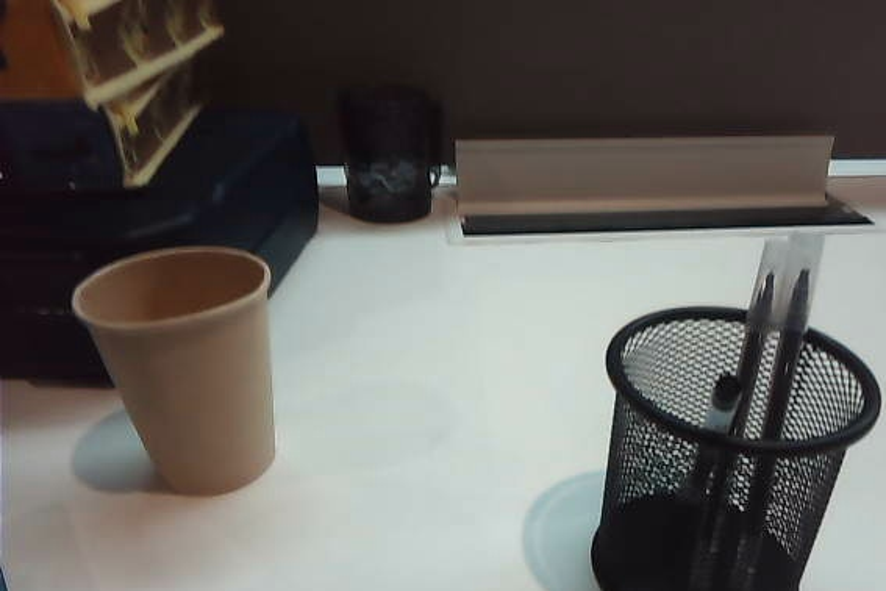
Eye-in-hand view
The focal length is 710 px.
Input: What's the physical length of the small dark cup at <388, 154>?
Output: Roughly 11.9 centimetres.
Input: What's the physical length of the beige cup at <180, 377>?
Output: Roughly 11.0 centimetres.
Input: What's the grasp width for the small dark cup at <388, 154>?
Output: 8.0 centimetres or so.
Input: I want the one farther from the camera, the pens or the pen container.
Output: My answer is the pens.
